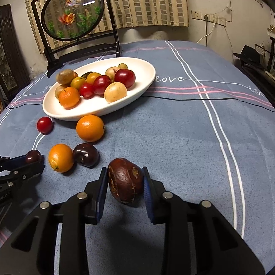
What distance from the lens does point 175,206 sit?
0.218 ft

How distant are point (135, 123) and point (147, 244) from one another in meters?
0.157

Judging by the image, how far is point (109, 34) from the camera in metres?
0.409

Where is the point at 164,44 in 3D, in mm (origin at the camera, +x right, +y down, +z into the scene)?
(133, -422, 470)

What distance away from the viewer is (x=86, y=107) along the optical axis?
226mm

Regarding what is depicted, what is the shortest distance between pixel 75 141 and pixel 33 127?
0.142m

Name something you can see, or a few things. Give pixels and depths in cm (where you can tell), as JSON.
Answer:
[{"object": "blue striped tablecloth", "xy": [201, 137], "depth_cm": 16.1}, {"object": "red tomato", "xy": [45, 125], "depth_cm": 19.0}, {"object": "dark plum", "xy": [86, 154], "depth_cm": 13.8}, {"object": "wrinkled dark brown fruit", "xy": [125, 184], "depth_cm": 9.3}, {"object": "smaller orange fruit", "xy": [61, 157], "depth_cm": 13.1}, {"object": "stand", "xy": [78, 28]}]

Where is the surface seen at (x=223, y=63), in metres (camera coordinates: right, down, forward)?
(0.306, -0.257, 0.326)

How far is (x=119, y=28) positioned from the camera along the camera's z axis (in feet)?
2.458

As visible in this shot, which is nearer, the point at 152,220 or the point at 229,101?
the point at 152,220

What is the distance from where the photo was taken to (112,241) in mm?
94

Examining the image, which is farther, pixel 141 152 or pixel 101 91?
pixel 101 91

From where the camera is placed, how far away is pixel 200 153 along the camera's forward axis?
14.8cm

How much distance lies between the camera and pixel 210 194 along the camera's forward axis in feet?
0.370

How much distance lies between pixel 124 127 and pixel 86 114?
5.8 cm

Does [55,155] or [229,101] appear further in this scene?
[229,101]

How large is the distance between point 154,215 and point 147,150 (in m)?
0.097

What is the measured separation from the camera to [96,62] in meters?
0.325
